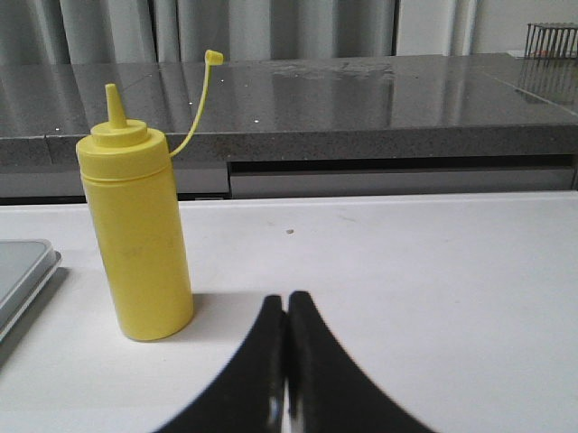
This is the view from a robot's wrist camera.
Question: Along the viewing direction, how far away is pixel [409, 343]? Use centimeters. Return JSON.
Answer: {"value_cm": 35.9}

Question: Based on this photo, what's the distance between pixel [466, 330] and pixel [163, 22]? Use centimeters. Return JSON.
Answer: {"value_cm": 99.7}

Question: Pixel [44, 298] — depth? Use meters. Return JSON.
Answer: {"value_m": 0.424}

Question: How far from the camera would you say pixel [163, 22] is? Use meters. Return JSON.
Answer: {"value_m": 1.077}

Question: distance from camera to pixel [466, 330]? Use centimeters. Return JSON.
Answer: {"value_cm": 37.0}

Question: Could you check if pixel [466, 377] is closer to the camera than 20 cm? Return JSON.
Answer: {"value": false}

